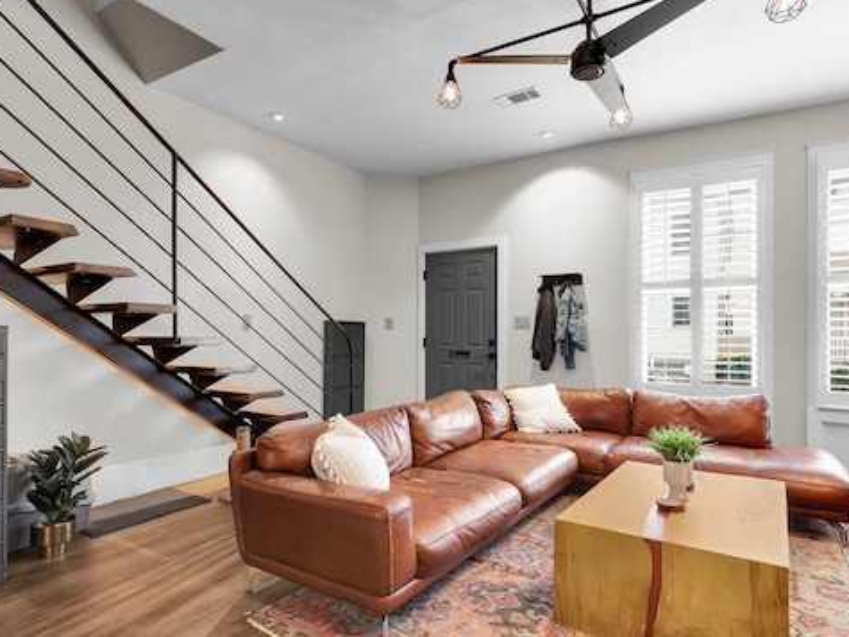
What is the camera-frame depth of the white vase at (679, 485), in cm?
228.5
